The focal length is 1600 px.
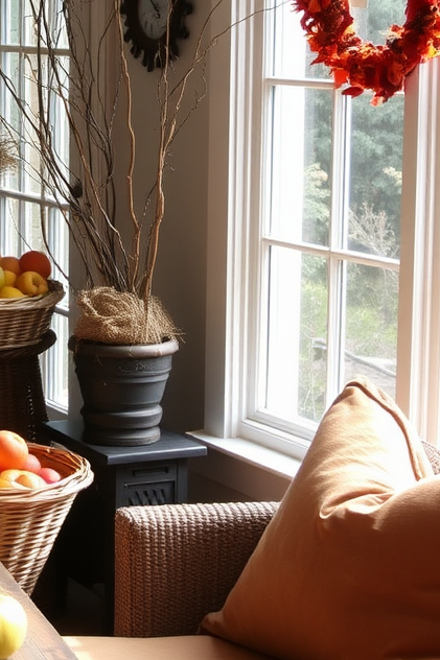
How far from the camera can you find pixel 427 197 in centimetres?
324

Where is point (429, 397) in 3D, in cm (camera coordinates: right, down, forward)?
(42, 14, 327)

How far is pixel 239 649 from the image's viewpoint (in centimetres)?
288

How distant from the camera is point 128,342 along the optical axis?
11.8 feet

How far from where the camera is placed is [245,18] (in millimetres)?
3732

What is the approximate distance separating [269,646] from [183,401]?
136 centimetres

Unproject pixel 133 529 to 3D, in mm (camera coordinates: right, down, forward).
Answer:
(-161, 372, 2970)

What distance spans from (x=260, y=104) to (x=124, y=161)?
63cm

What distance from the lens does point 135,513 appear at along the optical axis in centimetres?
300

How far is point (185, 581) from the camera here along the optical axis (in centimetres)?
302

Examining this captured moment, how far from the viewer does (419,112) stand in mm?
3201

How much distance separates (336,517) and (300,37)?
1.38 meters

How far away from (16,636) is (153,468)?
1.51 m

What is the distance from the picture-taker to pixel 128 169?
4.25 metres

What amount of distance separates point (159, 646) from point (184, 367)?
1.29 meters

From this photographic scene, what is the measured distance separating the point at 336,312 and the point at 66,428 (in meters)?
0.73

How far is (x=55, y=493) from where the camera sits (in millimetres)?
2902

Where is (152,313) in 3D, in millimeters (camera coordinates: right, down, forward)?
(-155, -37, 3629)
